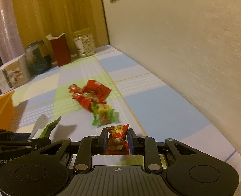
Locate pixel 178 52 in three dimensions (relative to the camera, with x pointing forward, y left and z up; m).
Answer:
(0.229, -0.124, 0.097)

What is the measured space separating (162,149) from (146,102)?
0.18m

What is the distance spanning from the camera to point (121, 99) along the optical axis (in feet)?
0.92

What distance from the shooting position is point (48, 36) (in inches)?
18.50

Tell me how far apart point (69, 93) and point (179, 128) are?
11.61 inches

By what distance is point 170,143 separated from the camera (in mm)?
82

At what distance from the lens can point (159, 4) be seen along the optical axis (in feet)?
0.69

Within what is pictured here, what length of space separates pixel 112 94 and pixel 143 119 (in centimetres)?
11.2

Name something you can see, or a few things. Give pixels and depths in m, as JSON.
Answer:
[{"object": "small red candy", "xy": [117, 140], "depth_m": 0.129}]

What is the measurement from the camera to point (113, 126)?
0.471ft

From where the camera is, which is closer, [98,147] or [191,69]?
[98,147]

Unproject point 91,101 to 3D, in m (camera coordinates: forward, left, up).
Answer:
(0.247, 0.059, -0.007)

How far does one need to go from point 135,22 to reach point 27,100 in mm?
458

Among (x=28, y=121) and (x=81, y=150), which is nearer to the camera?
(x=81, y=150)

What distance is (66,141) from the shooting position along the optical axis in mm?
83

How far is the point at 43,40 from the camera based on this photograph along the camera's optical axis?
0.54 metres

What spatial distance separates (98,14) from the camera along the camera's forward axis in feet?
1.90

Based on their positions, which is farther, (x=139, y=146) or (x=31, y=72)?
(x=31, y=72)
